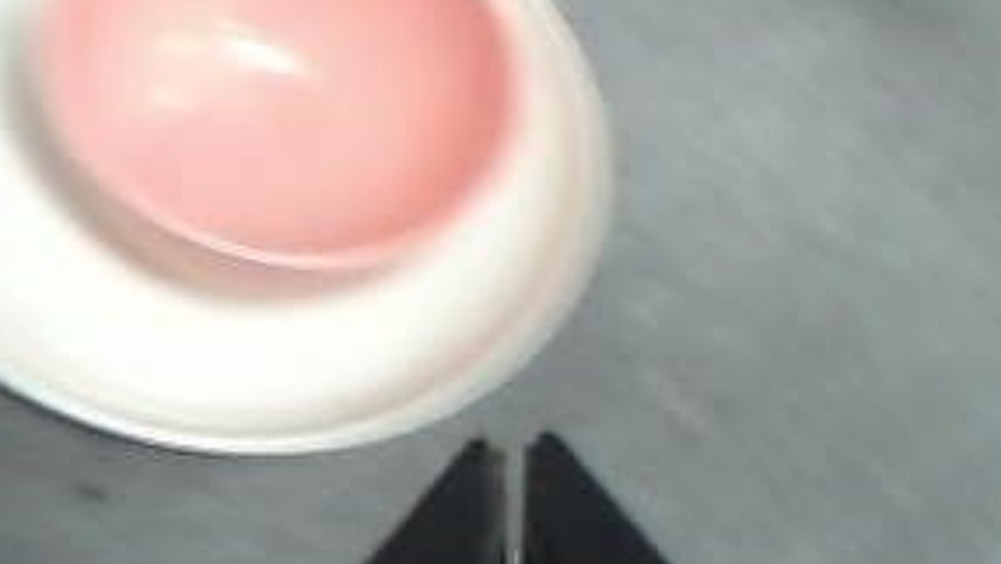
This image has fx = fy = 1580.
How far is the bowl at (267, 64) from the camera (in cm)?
40.9
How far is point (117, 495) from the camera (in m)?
0.378
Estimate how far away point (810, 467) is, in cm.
43.4
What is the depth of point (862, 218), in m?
0.492
